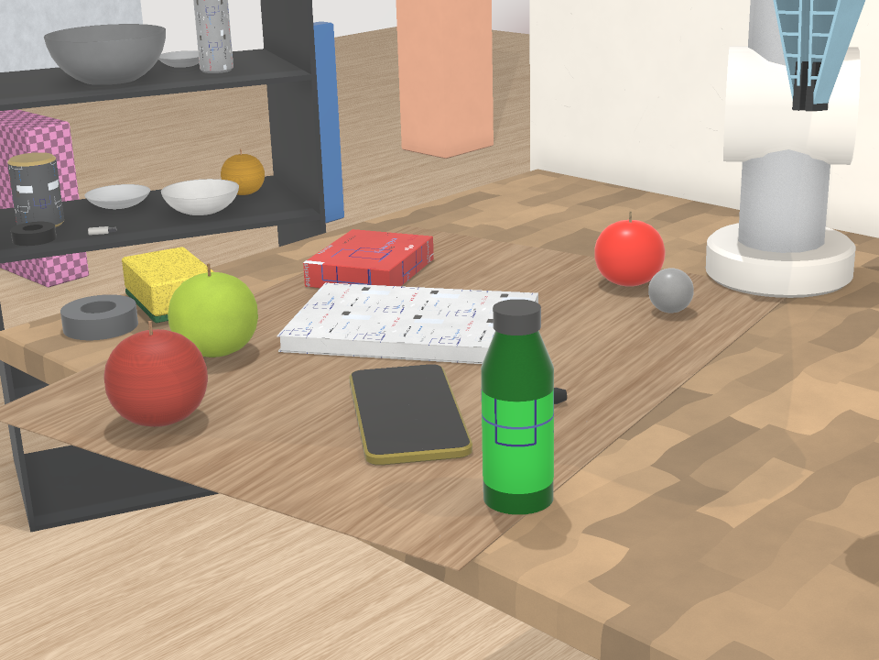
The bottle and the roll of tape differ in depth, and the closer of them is the bottle.
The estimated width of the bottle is 4.5cm.
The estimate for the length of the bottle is 13.9cm.
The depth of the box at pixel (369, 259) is 127.6cm.
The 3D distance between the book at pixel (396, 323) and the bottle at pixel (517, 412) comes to 33.0cm.
